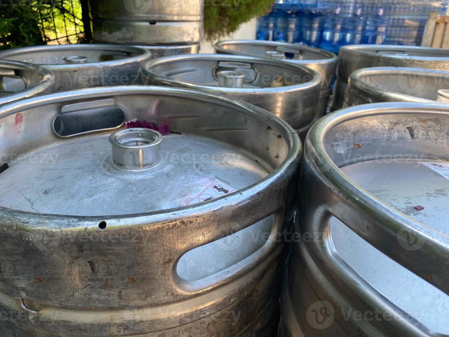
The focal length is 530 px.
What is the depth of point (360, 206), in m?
0.56
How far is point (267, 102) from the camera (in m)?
0.89
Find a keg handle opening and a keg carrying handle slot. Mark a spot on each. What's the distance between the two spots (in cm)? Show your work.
Keg handle opening: pixel (88, 118), depth ≈ 89.6 cm
Keg carrying handle slot: pixel (243, 263), depth ≈ 63.9 cm
Offset in the image plane ≈ 32.4 cm
Depth offset = 89.6 - 63.9 = 25.7 cm
Distance = √(offset in the image plane² + depth offset²) = √(32.4² + 25.7²) = 41.4 cm
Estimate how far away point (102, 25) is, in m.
1.29
